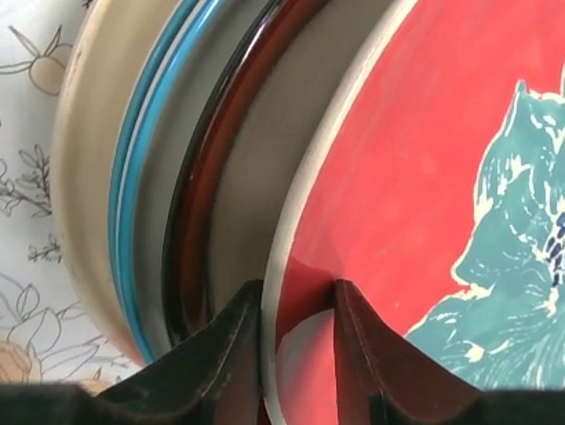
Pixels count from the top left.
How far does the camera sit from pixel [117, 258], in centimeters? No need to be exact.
About 14cm from the camera.

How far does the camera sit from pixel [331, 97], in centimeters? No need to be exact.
About 12cm from the camera.

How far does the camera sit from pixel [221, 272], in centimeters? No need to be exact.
About 14cm from the camera.

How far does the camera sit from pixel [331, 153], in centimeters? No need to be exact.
About 11cm from the camera.

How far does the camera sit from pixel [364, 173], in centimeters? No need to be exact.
About 12cm from the camera.

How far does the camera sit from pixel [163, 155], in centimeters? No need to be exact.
About 13cm from the camera.

